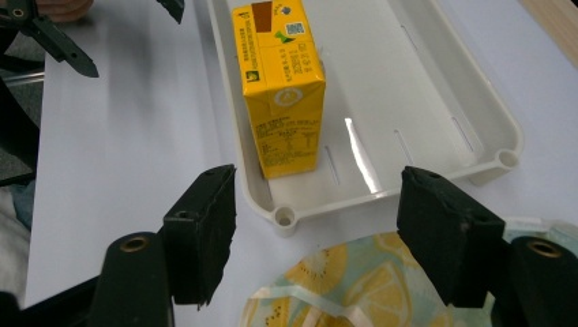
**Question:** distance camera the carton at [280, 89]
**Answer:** Around 14.5 cm.

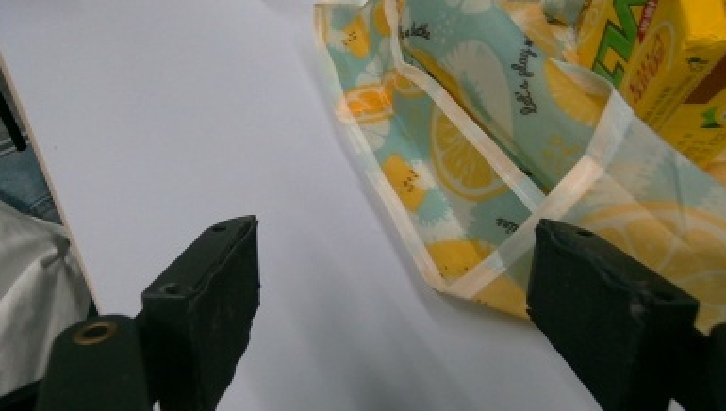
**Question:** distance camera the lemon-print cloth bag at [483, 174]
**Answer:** Around 15.5 cm.

